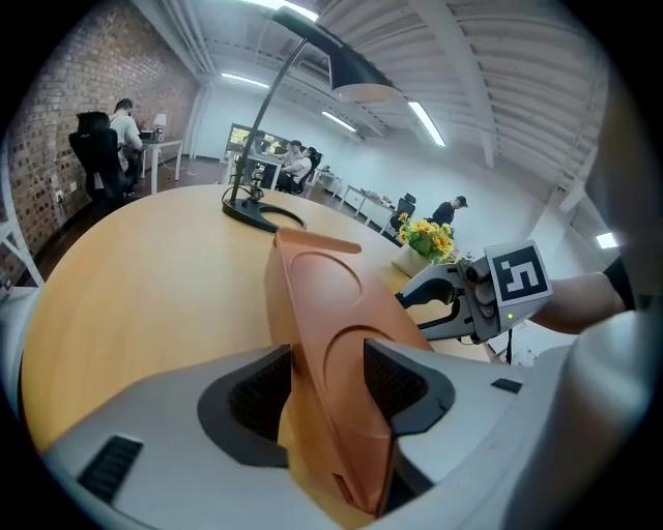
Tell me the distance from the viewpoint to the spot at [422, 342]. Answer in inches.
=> 5.0 in
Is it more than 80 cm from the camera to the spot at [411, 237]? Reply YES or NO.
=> NO
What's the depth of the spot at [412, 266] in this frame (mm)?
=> 399 mm
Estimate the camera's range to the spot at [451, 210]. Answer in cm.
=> 166.8 cm
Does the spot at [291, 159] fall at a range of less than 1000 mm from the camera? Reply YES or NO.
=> NO
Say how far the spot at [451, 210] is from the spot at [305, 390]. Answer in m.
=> 2.339 m
